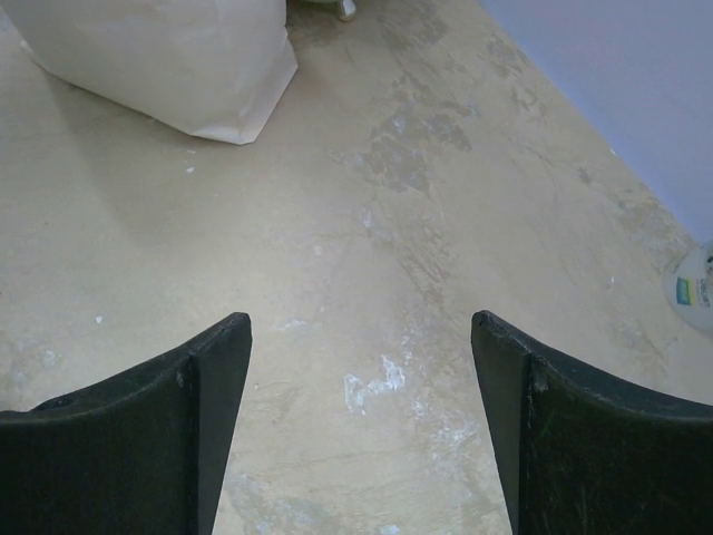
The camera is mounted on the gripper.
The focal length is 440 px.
Prompt: Is the bag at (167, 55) at a distance of less than 0.23 meters from the tips of the gripper fingers?
Response: no

